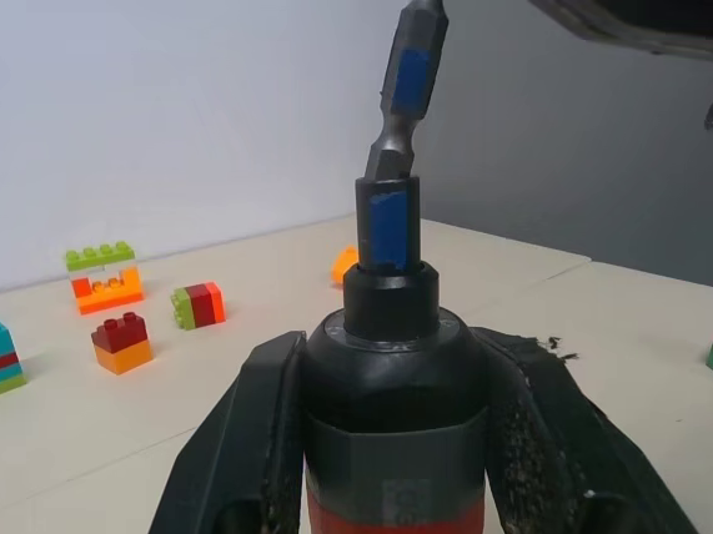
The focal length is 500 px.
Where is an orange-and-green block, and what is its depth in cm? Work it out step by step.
Position in the image: (197, 302)
Edges: (174, 311), (222, 301)
Size in pixels = sqrt((222 - 174)^2 + (311 - 301)^2) = 49 px
Real size: about 4.2 cm
Depth = focal length * real size / size in pixels = 500 * 4.2 / 49 = 42.9 cm
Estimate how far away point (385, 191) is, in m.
0.078
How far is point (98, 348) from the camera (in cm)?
38.0
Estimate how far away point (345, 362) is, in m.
0.080
